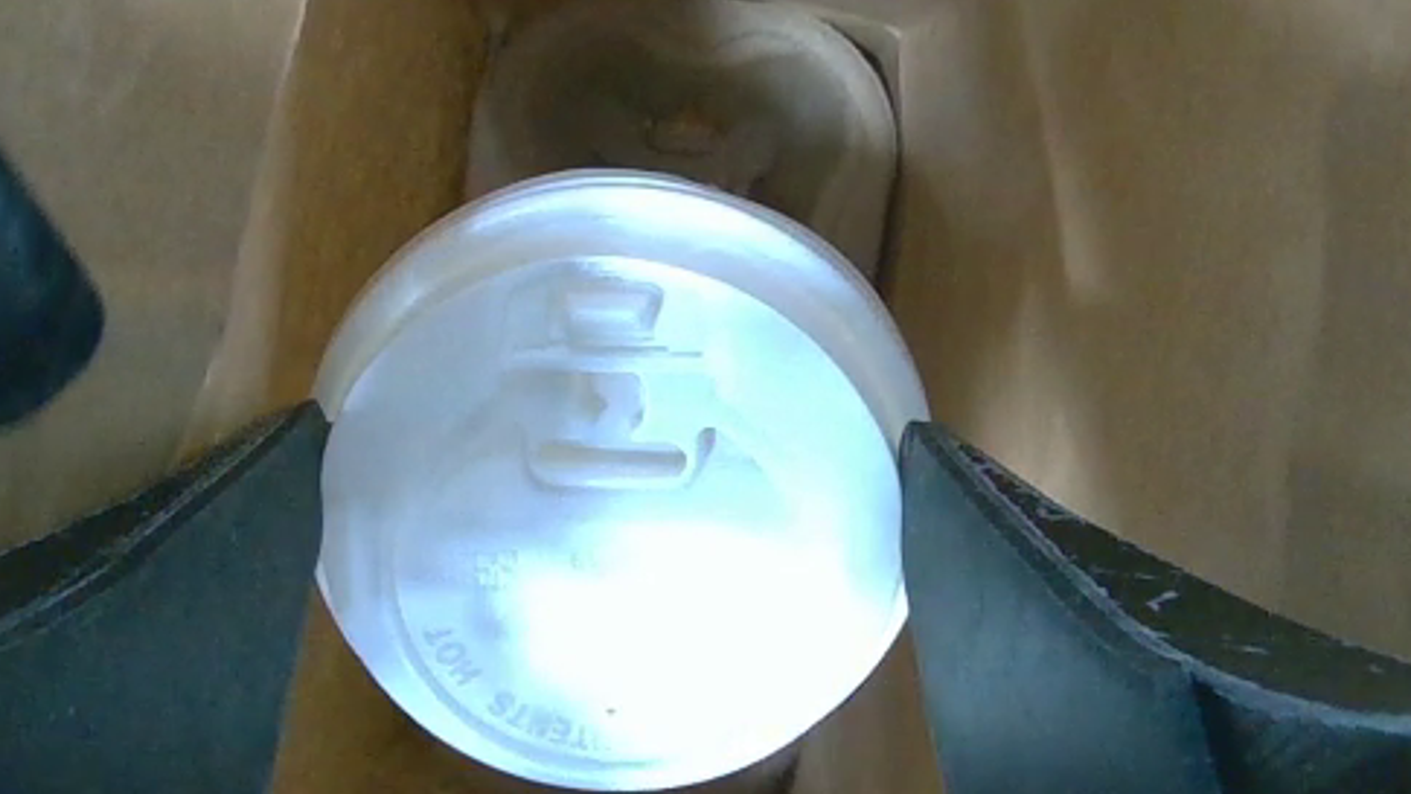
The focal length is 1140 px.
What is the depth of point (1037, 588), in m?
0.093
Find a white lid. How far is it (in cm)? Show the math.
Pixel: (621, 405)
Edges: (621, 173), (621, 789)
Apparent span = 789 − 173 = 616 px
Actual span ≈ 8.3 cm
Depth = focal length × actual span / apparent span = 1140 × 8.3 / 616 = 15.4 cm
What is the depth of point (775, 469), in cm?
14.4
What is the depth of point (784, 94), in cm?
25.9
